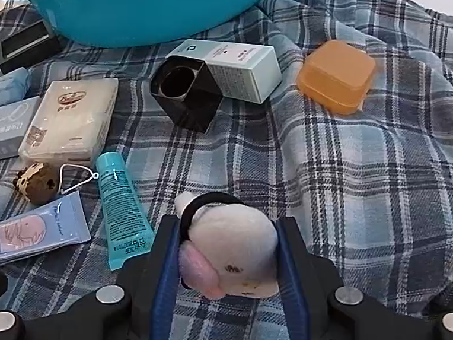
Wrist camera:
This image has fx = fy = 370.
As the camera sees it, how much left or right, up or down, and forward or back does the small plush toy at (230, 251) need to travel to get to the white carton at (246, 72)? (Unit: mm) Use signs: + is left and up and forward. -12, 69, 114
Is the black holder at (197, 98) narrow enough to fit between gripper fingers that open to 21mm? (yes/no) no
Judging by the image, which way, down or up, should the small plush toy go to reach the black holder at (197, 98)? up
Does sliding the small plush toy across to the black holder at (197, 98) bring it closer to the camera or take it farther from the camera? farther
